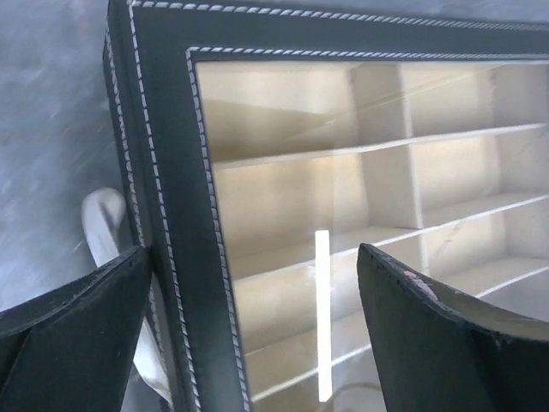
Quick sanity check: point (220, 299) more than 0.3 m out from the camera?
Answer: no
Which has the lower depth value, point (11, 287) or point (404, 199)?
Answer: Pretty sure it's point (11, 287).
How far would I have to move to get from point (103, 174) to point (333, 26) in a straight line?
Answer: Best guess: 0.141 m.
